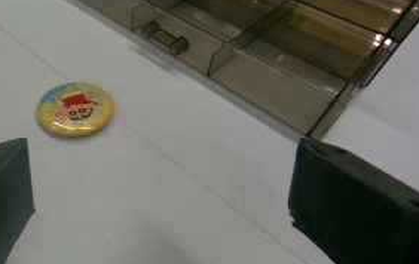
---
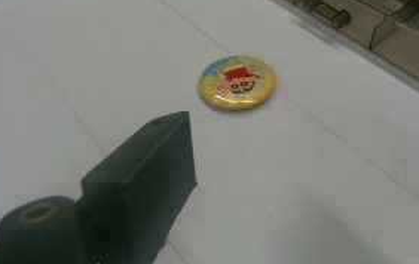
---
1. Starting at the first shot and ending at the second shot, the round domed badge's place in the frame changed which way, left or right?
Right
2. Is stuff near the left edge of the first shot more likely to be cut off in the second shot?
No
